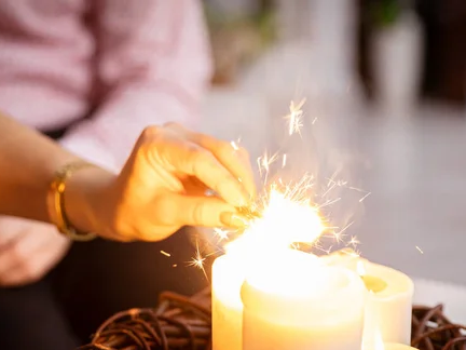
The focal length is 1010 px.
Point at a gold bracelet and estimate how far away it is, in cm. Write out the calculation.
Position in the image: (59, 202)
Edge pixels: (63, 166), (69, 238)
Apparent size = √((69 - 63)² + (238 - 166)²) = 72 px
Real size ≈ 5.5 cm
Distance = focal length · real size / apparent size = 1010 · 5.5 / 72 = 77.2 cm
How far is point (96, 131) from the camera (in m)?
0.952
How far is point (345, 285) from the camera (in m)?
0.540
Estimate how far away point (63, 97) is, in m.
0.993
